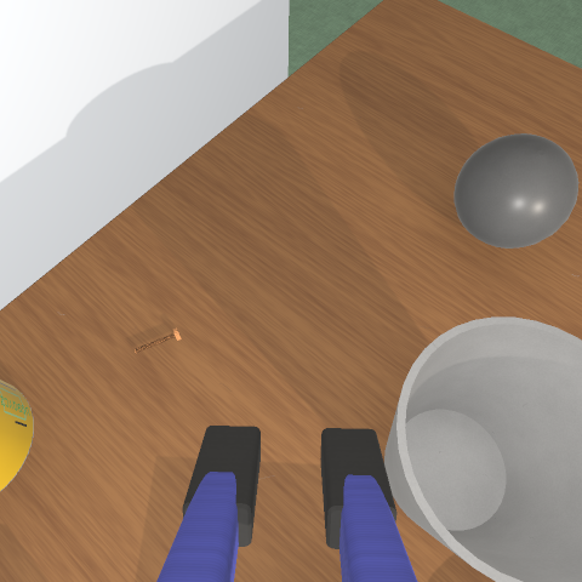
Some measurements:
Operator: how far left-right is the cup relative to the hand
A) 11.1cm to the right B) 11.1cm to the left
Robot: A
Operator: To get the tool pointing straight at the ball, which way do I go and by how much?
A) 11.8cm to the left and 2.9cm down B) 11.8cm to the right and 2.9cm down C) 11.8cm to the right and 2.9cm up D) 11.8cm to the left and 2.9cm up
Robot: C
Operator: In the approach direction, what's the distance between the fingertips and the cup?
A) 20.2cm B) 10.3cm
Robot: B
